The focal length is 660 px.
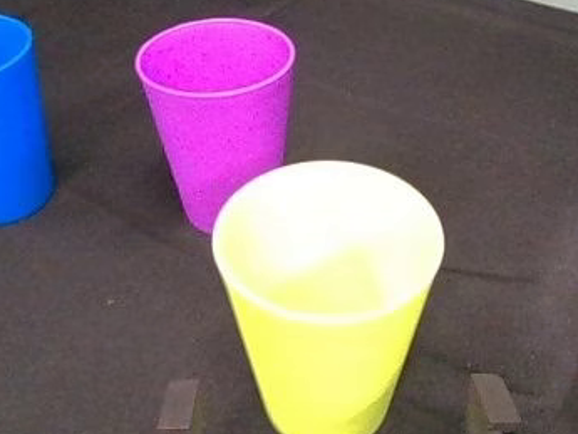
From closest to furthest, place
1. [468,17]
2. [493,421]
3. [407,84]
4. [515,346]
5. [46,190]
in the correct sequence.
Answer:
[493,421], [515,346], [46,190], [407,84], [468,17]

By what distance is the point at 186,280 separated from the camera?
28.3 cm

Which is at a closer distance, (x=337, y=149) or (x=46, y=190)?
(x=46, y=190)

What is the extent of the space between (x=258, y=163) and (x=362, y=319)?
0.412ft

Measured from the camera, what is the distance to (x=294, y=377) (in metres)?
0.186

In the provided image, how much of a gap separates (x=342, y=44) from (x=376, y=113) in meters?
0.083

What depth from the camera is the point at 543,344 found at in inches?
10.04

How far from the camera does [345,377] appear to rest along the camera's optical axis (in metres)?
0.184

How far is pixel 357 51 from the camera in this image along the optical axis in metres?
0.429

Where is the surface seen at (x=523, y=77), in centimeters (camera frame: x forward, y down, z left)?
(39.9, -8.5, -14.4)

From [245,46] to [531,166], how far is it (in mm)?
159

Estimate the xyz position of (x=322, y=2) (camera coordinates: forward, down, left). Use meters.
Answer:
(0.484, -0.160, -0.025)

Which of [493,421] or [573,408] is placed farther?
[573,408]

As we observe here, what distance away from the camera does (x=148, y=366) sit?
0.827 feet

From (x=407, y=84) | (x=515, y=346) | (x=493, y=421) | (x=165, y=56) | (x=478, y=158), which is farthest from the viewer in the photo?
(x=407, y=84)

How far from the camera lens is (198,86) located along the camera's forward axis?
299 millimetres

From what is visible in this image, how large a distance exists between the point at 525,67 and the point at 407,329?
0.929 ft

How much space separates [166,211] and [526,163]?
184 millimetres

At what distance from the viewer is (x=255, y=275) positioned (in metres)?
0.211

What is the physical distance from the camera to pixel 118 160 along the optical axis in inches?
13.69

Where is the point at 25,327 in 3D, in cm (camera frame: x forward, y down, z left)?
(26.7, 4.4, 10.6)

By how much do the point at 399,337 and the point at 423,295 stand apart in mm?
15

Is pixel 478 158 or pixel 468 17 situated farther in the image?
pixel 468 17
